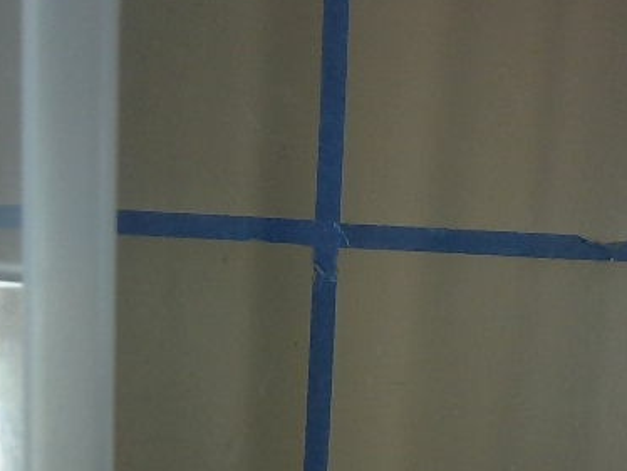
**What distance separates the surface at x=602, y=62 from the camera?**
301 millimetres

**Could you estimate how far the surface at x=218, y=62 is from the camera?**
309 millimetres

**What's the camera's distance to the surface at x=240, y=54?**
308 millimetres

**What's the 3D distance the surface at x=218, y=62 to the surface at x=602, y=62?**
148 millimetres

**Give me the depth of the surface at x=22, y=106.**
314 millimetres

